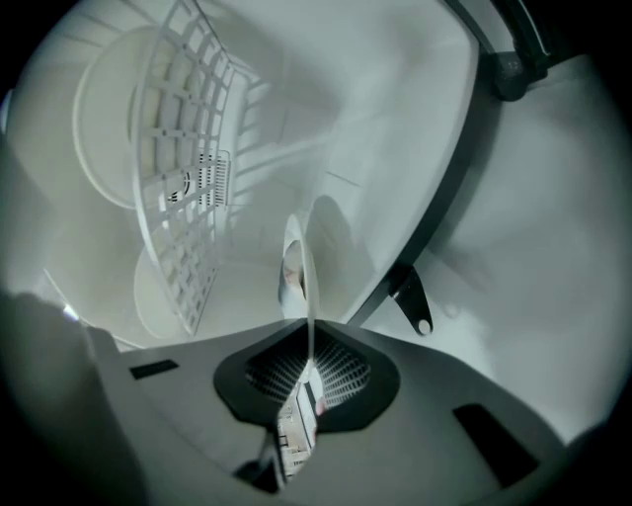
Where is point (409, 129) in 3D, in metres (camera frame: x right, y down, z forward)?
(0.057, -0.072, 0.067)

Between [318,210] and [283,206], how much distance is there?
3.31 inches

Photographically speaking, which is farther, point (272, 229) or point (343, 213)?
point (272, 229)

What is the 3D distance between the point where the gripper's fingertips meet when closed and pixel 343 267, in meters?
0.054

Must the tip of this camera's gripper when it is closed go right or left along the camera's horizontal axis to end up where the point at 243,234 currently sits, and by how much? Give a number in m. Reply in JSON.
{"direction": "left", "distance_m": 0.132}

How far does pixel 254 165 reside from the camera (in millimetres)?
210

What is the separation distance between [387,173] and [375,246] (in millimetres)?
50

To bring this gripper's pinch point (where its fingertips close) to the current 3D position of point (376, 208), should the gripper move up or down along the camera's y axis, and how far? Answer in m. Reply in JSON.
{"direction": "up", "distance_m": 0.081}

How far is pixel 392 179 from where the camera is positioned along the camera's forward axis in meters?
0.083

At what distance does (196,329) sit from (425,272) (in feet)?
0.955

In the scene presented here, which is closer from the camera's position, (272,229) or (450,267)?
(450,267)

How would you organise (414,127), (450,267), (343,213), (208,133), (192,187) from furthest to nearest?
(192,187), (208,133), (343,213), (450,267), (414,127)

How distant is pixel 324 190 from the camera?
0.191 m

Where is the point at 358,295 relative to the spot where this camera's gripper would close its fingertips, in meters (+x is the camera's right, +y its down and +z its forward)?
(0.041, -0.016, 0.005)

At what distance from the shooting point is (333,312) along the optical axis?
139mm

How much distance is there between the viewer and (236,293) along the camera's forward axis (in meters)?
0.244

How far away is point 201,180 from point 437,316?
1.136ft

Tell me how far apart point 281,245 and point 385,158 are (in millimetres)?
250

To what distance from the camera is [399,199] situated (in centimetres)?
7.9

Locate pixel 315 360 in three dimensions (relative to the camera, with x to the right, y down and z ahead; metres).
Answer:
(0.000, 0.085, 0.098)

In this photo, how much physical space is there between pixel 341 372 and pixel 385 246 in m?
0.081

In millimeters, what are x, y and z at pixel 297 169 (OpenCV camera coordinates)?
(-28, -130, 226)

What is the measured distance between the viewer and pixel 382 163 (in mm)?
91

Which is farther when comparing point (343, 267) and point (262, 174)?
point (262, 174)

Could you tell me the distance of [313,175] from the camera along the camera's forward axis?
23.4 centimetres

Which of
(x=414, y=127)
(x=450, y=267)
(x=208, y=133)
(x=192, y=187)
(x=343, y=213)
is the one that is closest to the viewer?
(x=414, y=127)

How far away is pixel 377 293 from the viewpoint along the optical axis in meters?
0.107
